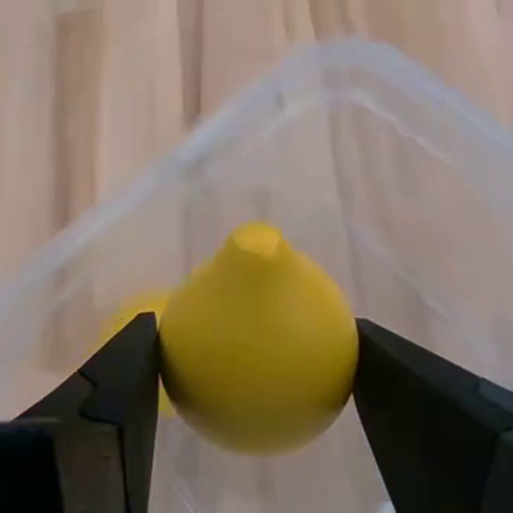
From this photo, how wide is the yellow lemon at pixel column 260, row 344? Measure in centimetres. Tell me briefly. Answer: Looks like 4.0 cm.
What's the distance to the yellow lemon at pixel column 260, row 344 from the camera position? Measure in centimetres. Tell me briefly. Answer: Depth: 8.2 cm.
